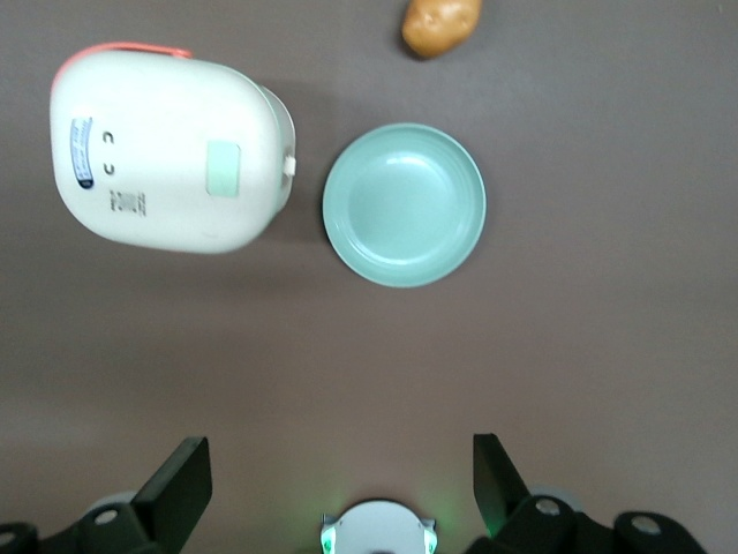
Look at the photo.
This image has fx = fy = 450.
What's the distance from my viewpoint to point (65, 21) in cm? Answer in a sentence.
From the viewpoint of this photo, point (65, 21) is 49.8 centimetres away.
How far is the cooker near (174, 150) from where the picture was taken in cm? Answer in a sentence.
The cooker near (174, 150) sits 36.1 centimetres from the camera.
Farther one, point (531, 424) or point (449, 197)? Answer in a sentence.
Seen from the camera, of point (531, 424) and point (449, 197) the further one is point (531, 424).
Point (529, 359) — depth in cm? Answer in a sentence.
Point (529, 359) lies at roughly 62.7 centimetres from the camera.
